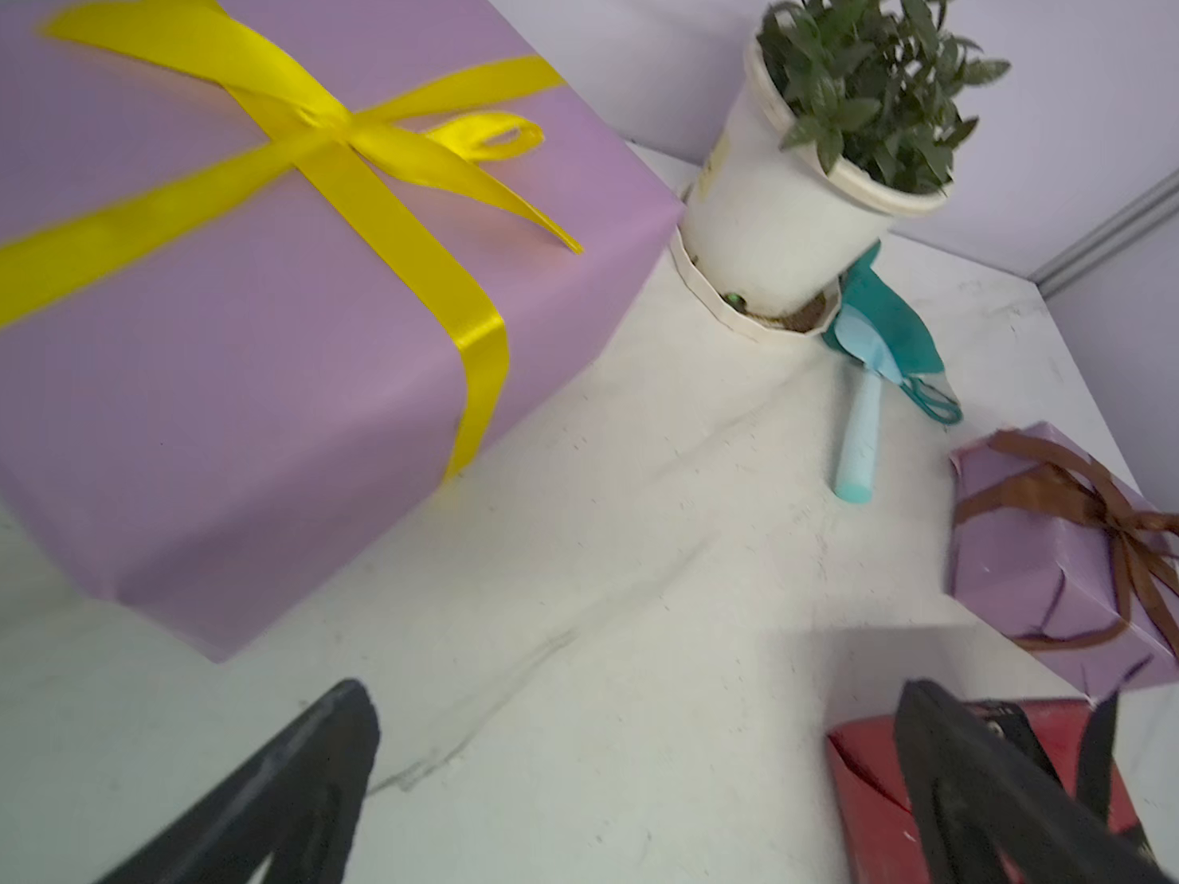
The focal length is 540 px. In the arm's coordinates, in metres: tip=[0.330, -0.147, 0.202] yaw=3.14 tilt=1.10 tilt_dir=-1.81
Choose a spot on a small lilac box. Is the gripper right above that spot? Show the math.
Small lilac box: at (1032, 568)
Spot straight below the gripper: (475, 754)
Offset right in the picture ≈ 0.330 m
Offset up in the picture ≈ 0.099 m
Picture right, in the arm's axes = (cos(yaw), sin(yaw)) = (cos(3.14), sin(3.14)) = (-1.000, 0.002)
Picture up, in the arm's axes = (-sin(yaw), cos(yaw)) = (-0.002, -1.000)
Move = offset right × picture right + offset up × picture up = 0.330 × (-1.000, 0.002) + 0.099 × (-0.002, -1.000) = (-0.330, -0.098) m
Goal = tip + move = (0.330, -0.147) + (-0.330, -0.098) = (0.000, -0.245) m
Length of the move = √((-0.330)² + (-0.098)²) = 0.344 m
Lined up (within 0.02 m)? 0.344 ≥ 0.02, so no
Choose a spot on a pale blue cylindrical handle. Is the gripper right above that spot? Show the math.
Pale blue cylindrical handle: at (861, 436)
Spot straight below the gripper: (475, 754)
Offset right in the picture ≈ 0.246 m
Offset up in the picture ≈ 0.192 m
Picture right, in the arm's axes = (cos(yaw), sin(yaw)) = (cos(3.14), sin(3.14)) = (-1.000, 0.002)
Picture up, in the arm's axes = (-sin(yaw), cos(yaw)) = (-0.002, -1.000)
Move = offset right × picture right + offset up × picture up = 0.246 × (-1.000, 0.002) + 0.192 × (-0.002, -1.000) = (-0.246, -0.192) m
Goal = tip + move = (0.330, -0.147) + (-0.246, -0.192) = (0.084, -0.339) m
Length of the move = √((-0.246)² + (-0.192)²) = 0.312 m
Lined up (within 0.02 m)? 0.312 ≥ 0.02, so no
